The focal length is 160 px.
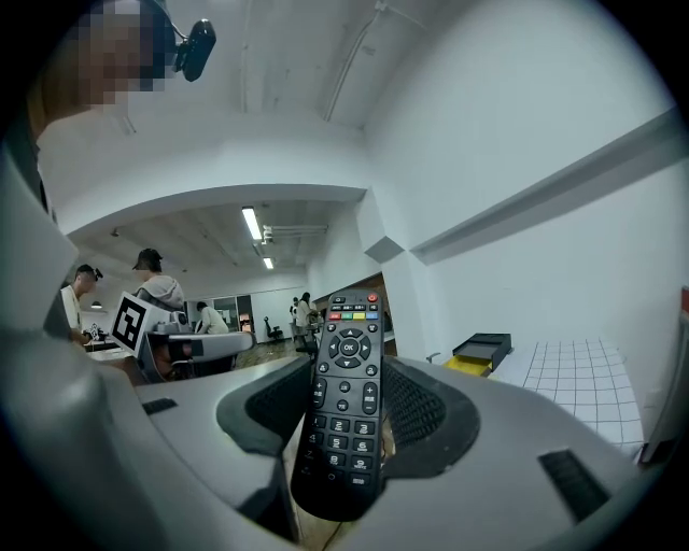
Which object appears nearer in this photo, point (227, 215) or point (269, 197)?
point (269, 197)

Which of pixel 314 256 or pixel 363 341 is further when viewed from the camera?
pixel 314 256

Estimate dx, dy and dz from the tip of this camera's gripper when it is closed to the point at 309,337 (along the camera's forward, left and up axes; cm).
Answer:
(291.5, 72.3, -115.6)

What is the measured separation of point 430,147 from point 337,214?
6.791 feet

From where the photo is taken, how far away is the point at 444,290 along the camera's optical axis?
1163mm

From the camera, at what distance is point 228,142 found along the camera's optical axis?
104.4cm

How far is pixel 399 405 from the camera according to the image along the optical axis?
7.0cm

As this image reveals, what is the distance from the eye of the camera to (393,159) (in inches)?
48.17

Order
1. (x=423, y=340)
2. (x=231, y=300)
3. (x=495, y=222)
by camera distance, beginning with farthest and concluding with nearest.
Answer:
(x=231, y=300)
(x=423, y=340)
(x=495, y=222)

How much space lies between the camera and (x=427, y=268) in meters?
1.29

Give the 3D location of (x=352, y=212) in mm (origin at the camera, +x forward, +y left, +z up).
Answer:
(2242, -79, 898)

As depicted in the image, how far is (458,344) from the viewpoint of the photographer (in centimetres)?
106.2

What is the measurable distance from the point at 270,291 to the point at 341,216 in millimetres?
4580

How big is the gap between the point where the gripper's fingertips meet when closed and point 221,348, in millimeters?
147

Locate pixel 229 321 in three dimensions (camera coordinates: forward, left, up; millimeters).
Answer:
(5164, 4328, -1698)

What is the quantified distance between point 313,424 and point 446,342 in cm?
145.0

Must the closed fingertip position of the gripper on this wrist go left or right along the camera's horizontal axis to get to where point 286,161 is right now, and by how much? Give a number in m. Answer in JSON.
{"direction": "left", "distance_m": 0.509}

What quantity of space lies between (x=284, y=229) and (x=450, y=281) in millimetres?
2948

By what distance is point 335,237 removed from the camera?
303.8 centimetres

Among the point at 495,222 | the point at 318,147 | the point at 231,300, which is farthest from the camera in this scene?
the point at 231,300

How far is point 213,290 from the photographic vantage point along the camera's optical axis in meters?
5.14

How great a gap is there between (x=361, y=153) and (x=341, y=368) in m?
1.94

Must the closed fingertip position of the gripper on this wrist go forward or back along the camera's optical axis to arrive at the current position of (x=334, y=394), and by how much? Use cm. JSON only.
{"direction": "back", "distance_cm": 1.8}

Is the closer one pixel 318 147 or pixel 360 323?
pixel 360 323

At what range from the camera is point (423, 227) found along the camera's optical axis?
3.559 feet

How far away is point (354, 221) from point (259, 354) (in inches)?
187.38

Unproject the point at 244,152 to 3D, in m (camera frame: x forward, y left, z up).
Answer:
(1.082, 0.888, 1.072)
